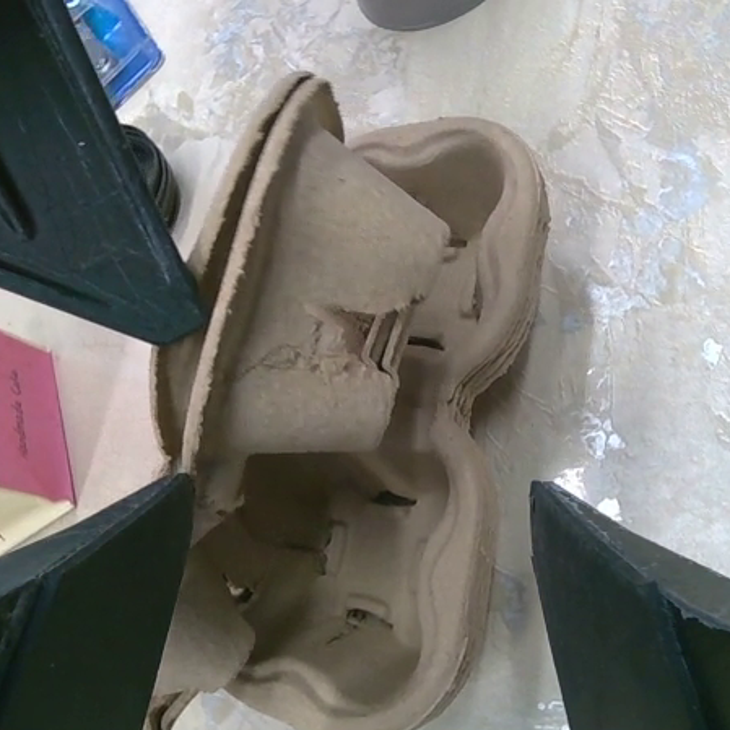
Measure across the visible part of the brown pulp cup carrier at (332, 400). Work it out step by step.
Physical size ≈ 20.9 cm
Endpoints: (282, 718), (376, 132)
Apparent size = √((376 - 282)² + (718 - 132)²) = 593 px
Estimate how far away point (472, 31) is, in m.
0.33
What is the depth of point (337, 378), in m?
0.14
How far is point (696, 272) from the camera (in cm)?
24.3
